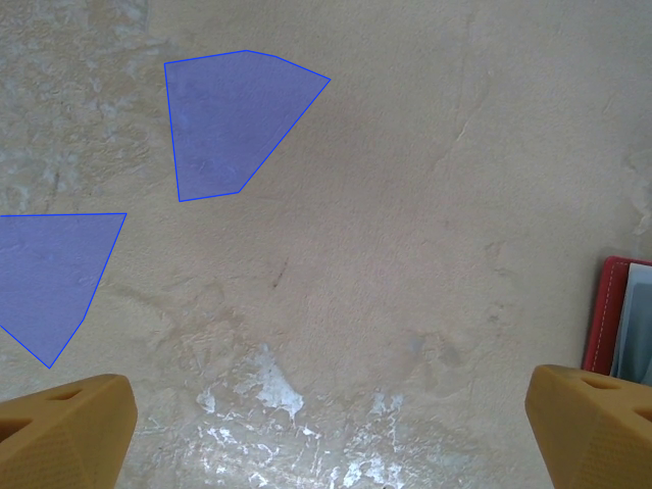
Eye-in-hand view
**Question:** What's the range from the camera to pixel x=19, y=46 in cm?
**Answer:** 16.0

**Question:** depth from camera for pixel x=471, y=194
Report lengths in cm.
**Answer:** 19.6

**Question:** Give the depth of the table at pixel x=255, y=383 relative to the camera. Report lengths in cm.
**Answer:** 17.9

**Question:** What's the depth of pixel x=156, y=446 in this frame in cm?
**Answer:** 17.1

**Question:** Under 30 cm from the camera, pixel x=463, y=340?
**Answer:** yes

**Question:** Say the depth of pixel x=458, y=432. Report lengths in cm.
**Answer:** 19.7

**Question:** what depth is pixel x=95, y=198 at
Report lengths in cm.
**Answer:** 16.6

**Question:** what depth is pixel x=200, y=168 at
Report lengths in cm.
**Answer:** 17.3

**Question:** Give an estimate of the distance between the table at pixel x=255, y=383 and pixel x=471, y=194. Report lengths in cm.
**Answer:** 13.7

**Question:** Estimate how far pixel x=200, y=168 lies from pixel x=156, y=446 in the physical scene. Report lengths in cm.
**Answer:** 12.3

